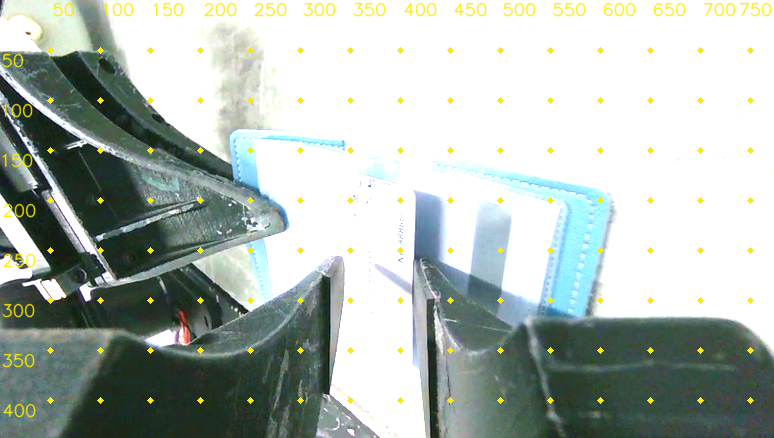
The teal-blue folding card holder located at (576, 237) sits 7.0 cm from the gripper's fingertips.
